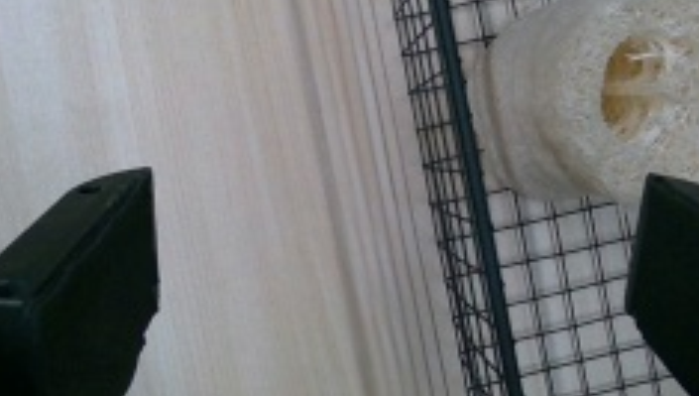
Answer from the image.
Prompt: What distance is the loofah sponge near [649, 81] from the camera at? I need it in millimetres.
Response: ~151 mm

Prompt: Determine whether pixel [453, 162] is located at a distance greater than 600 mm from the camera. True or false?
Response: false

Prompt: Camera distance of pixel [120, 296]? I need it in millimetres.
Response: ~84 mm

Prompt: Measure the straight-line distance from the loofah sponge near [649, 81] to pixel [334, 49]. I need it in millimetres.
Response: ~107 mm

